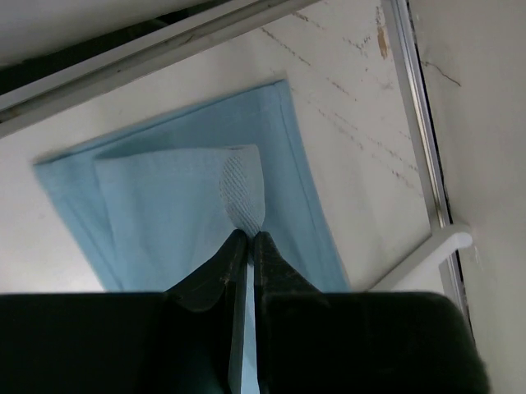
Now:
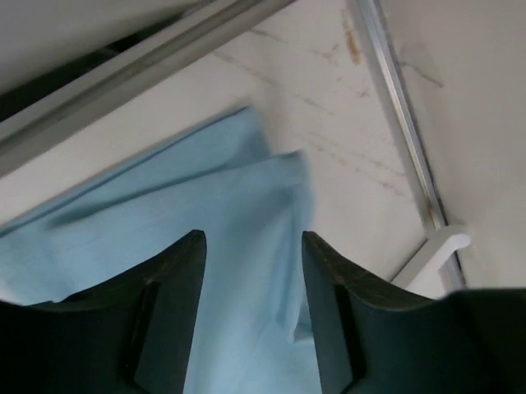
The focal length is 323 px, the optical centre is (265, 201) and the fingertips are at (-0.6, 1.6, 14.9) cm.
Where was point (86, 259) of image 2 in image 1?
[121, 194]
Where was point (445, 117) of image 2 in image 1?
[459, 116]
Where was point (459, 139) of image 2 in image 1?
[470, 137]
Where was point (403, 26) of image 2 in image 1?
[431, 28]
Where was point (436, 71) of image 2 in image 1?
[456, 72]
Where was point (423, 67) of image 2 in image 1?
[444, 67]
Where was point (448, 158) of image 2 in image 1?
[458, 156]
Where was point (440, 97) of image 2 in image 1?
[457, 96]
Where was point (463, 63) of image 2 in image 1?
[479, 64]
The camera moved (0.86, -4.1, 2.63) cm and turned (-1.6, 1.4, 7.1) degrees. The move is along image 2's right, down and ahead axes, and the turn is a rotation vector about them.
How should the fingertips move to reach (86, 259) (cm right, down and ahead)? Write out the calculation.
In image 1: (121, 194)
Lens distortion: small
With the camera's turn undone = (121, 194) rotated by (1.6, -1.4, -7.1) degrees = (111, 203)
Disparity in y = 203 - 259 = -56 px
Pixels from centre = 203 - 201 = 2 px
Depth = (focal length * move down - pixels from centre * move ahead) / disparity = (323 * (-4.1) - 2 * 2.63) / (-56) = (-1324.3 - 5.26) / (-56) = -1329.56 / (-56) = 23.7 cm
Right of the camera ~ -13.2 cm
Down from the camera ~ 4.4 cm
Offset = (right, down, depth) - fingertips = (-13.2, 4.4, 23.7) - (-0.6, 1.6, 14.9) = (-12.6, 2.8, 8.8) cm
Is that point where the fingertips would close? no
